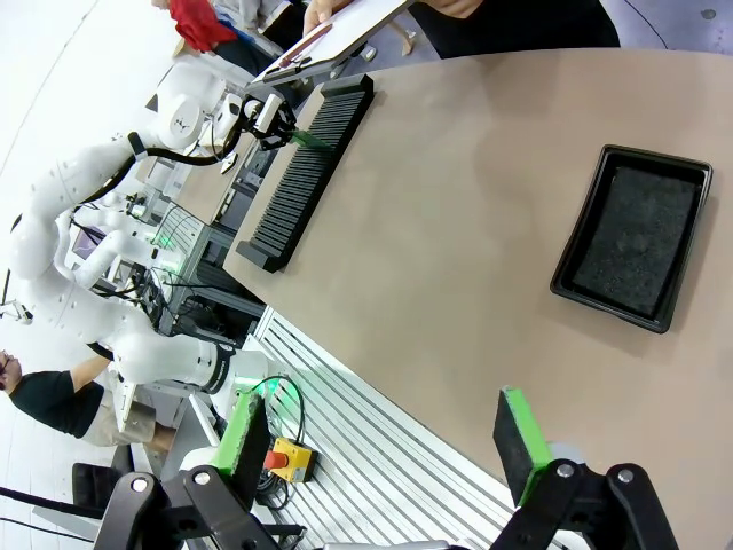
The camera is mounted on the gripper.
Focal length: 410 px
1. Distance of pixel column 302, row 397 from the lens (centimetres)? Answer in a sentence.
It's roughly 90.6 cm from the lens.
2. distance camera pixel column 96, row 119
(Unit: centimetres) Tell me briefly.
About 333.8 cm from the camera.
3. Which has the larger depth value, pixel column 378, row 141 or pixel column 296, row 416? Tell me briefly.
Probably pixel column 296, row 416.
4. the depth at pixel column 638, row 217 (centimetres)? Tell me briefly.
37.3 cm, roughly.
5. Work out how far pixel column 664, row 441 is from the camera's viewpoint. (Unit: centimetres) Tell me briefly.
29.1 cm or so.
6. How far back from the lens is pixel column 682, row 369 (centimetres)? Answer in a sentence.
I'd say 30.3 cm.
